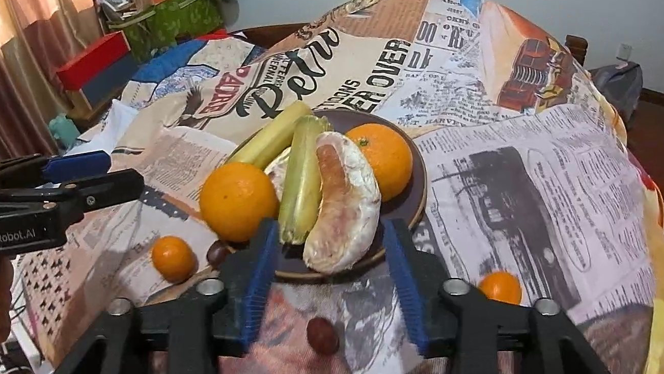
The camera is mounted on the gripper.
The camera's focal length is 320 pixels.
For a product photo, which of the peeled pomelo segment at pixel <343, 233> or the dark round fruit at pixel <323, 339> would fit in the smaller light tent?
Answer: the dark round fruit
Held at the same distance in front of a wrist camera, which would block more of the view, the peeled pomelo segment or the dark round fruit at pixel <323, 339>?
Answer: the peeled pomelo segment
